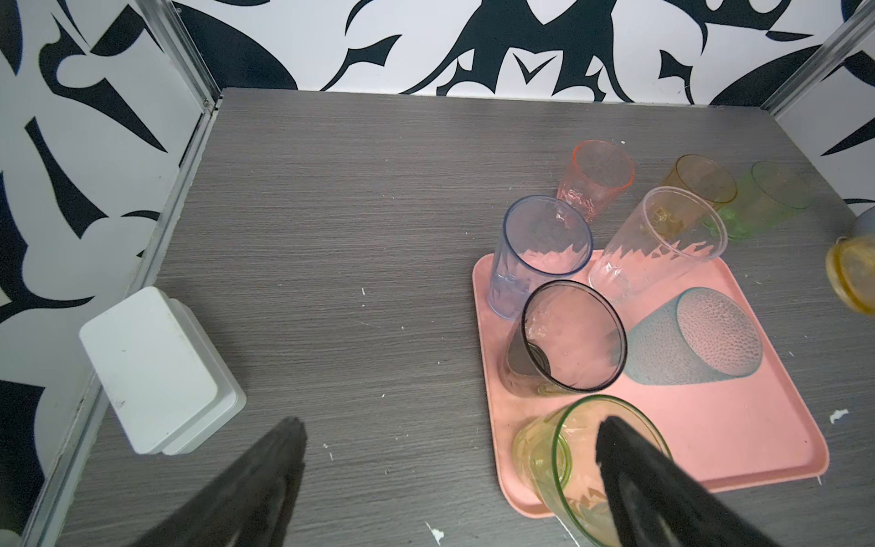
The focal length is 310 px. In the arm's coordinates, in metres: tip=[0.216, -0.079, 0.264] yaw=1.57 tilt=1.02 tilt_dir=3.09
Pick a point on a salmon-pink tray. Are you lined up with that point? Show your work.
Salmon-pink tray: at (739, 430)
Where the gripper would land if lowered straight down: (422, 455)
Gap right in the image ≈ 0.363 m
Gap up in the image ≈ 0.020 m
Image right, in the arm's axes = (cos(yaw), sin(yaw)) = (cos(1.57), sin(1.57)) = (0.001, 1.000)
Image up, in the arm's axes = (-sin(yaw), cos(yaw)) = (-1.000, 0.001)
Move = gap right · image right + gap up · image up = 0.363 · (0.001, 1.000) + 0.020 · (-1.000, 0.001) = (-0.020, 0.363) m
Target = tip + move = (0.216, -0.079) + (-0.020, 0.363) = (0.196, 0.284) m
Distance to move = √((-0.020)² + 0.363²) = 0.364 m
Lined up (within 0.02 m)? 0.364 ≥ 0.02, so no
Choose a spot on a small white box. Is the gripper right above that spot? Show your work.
Small white box: at (174, 394)
Where the gripper would land if lowered straight down: (422, 455)
Gap right in the image ≈ -0.219 m
Gap up in the image ≈ 0.044 m
Image right, in the arm's axes = (cos(yaw), sin(yaw)) = (cos(1.57), sin(1.57)) = (0.001, 1.000)
Image up, in the arm's axes = (-sin(yaw), cos(yaw)) = (-1.000, 0.001)
Move = gap right · image right + gap up · image up = -0.219 · (0.001, 1.000) + 0.044 · (-1.000, 0.001) = (-0.044, -0.219) m
Target = tip + move = (0.216, -0.079) + (-0.044, -0.219) = (0.172, -0.298) m
Distance to move = √((-0.044)² + (-0.219)²) = 0.223 m
Lined up (within 0.02 m)? 0.223 ≥ 0.02, so no
